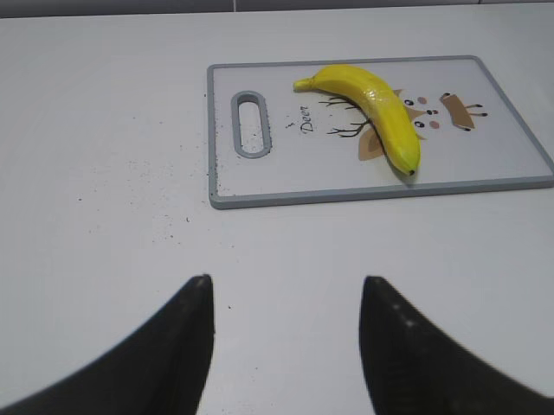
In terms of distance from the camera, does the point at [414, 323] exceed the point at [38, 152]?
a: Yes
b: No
b
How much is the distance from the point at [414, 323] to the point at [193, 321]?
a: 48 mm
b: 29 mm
a
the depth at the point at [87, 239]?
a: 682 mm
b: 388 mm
b
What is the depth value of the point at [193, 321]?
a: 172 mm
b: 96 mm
b
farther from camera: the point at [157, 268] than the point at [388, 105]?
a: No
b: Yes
a
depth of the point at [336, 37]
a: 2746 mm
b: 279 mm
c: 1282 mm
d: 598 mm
d
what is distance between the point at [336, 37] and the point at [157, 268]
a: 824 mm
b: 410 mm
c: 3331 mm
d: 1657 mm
b
